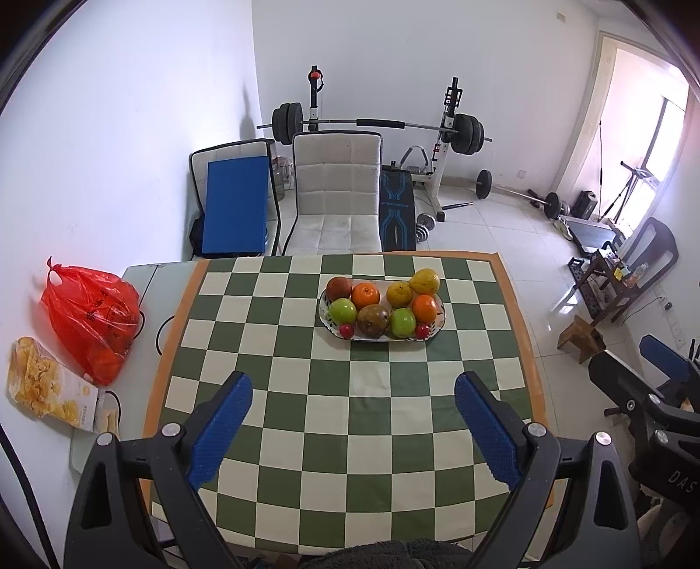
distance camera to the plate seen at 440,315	22 inches.
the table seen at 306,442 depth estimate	17 inches.
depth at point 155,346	20 inches.
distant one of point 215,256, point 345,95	Point 345,95.
